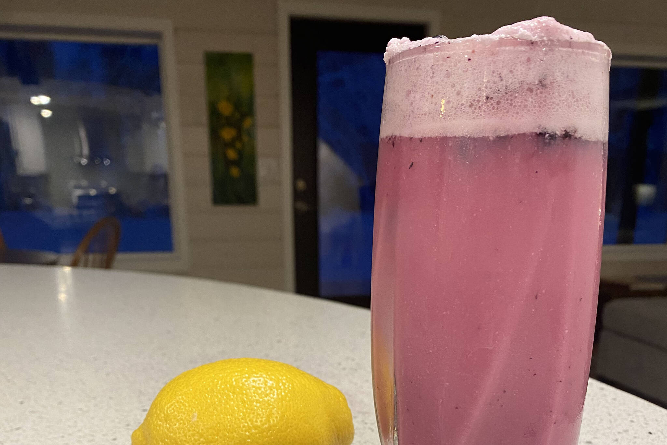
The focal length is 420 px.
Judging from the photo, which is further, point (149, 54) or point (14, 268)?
point (149, 54)

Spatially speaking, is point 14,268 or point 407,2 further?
point 407,2

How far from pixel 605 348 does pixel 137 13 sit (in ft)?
10.9

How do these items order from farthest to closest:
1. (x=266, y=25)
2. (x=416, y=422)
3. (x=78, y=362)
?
(x=266, y=25) > (x=78, y=362) > (x=416, y=422)

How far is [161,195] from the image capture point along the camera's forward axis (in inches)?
120

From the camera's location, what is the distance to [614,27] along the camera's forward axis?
3236 millimetres

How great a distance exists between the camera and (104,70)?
2906 millimetres

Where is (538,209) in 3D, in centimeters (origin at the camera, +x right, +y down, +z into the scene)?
(10, -1, 21)

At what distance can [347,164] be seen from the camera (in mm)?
3160

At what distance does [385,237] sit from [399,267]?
0.07 ft

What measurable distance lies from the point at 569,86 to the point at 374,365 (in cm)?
20

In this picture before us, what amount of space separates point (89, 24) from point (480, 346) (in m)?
3.21

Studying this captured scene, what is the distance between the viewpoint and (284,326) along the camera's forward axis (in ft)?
2.27

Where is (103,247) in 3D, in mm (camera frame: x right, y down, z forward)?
(-1277, 139, 2309)

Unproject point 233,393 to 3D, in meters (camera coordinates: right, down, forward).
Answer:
(-0.07, 0.12, 0.30)

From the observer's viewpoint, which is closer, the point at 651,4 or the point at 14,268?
the point at 14,268

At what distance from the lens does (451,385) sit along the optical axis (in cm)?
23

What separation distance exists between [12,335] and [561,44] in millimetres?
797

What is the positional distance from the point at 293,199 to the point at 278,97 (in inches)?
28.0

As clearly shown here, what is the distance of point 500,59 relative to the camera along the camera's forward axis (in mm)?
201

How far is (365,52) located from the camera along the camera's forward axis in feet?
9.78

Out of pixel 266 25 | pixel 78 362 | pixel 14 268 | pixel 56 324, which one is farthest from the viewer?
pixel 266 25

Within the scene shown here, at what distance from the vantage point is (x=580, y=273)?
22 cm
